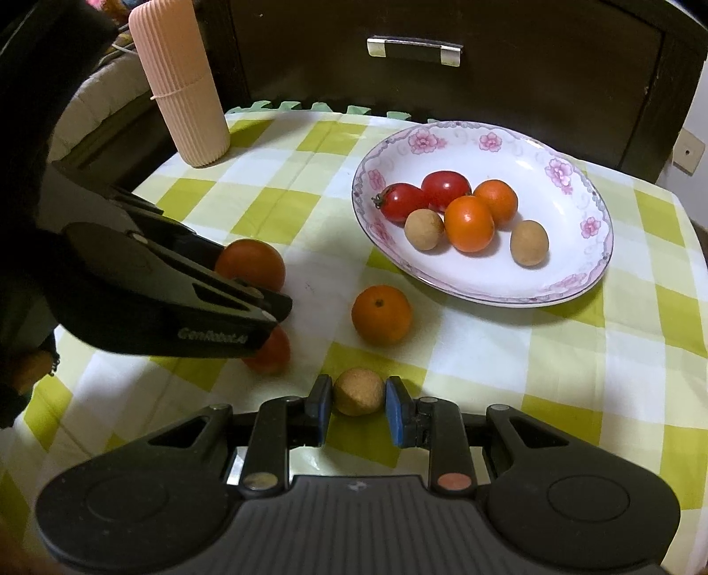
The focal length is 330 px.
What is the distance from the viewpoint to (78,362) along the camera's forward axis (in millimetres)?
186

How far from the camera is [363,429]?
0.531 feet

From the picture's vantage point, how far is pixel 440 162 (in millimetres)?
247

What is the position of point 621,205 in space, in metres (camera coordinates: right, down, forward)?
(0.241, -0.093, 0.218)

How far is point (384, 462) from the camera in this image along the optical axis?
152 mm

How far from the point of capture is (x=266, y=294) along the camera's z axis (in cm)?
17.0

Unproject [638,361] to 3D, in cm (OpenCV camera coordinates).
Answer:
(18.4, 3.5, 15.5)

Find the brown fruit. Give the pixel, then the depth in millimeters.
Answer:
(359, 392), 137 millimeters

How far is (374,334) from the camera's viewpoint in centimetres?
17.1

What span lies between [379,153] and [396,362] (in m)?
0.154

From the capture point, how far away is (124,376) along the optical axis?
181 mm

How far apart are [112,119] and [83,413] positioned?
0.313m

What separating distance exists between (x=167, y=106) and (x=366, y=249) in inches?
9.07

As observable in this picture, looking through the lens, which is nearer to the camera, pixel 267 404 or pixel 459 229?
pixel 267 404

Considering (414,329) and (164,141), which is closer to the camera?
(414,329)

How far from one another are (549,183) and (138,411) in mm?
341

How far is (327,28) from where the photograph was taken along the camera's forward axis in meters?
0.252

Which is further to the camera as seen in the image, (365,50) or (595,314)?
(365,50)
